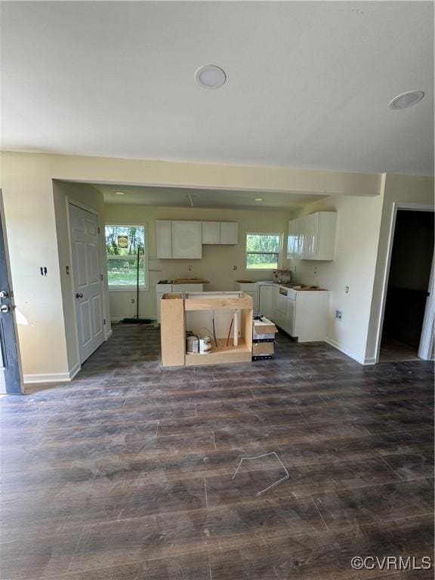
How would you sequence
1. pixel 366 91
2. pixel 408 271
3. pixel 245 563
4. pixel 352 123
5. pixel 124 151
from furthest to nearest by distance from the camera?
1. pixel 408 271
2. pixel 124 151
3. pixel 352 123
4. pixel 366 91
5. pixel 245 563

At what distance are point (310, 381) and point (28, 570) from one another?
2637 mm

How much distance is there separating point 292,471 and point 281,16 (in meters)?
2.72

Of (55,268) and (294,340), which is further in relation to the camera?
(294,340)

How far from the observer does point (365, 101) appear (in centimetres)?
177

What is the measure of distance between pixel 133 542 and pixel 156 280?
458 cm

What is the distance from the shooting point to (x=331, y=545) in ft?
4.00

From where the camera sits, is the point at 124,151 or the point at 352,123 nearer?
the point at 352,123

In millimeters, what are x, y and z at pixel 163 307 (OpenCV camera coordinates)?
(-693, 228, 3008)

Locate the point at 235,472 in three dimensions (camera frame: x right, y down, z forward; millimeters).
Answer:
(123, 1267, 1629)

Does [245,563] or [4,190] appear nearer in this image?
[245,563]

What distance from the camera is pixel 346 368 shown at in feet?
10.2

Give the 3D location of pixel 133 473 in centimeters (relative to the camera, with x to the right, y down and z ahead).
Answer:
(-58, 127, 162)

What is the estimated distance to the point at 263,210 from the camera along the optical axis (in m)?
5.44

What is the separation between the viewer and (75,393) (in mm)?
2547

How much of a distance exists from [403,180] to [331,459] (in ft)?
10.9

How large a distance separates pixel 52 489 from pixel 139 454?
0.54 metres

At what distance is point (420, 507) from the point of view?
1.42m

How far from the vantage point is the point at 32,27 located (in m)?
1.27

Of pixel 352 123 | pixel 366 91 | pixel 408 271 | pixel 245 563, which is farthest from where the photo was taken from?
pixel 408 271

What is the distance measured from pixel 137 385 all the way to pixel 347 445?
2.12 meters

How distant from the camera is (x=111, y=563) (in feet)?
3.76

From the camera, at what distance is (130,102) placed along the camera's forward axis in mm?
1759
